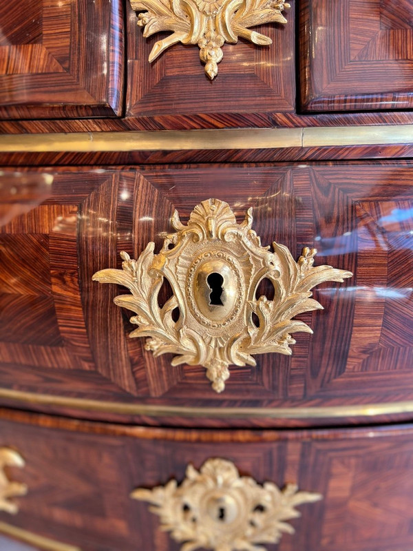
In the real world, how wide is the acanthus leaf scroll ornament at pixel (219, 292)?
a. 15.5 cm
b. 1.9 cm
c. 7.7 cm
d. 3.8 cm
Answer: a
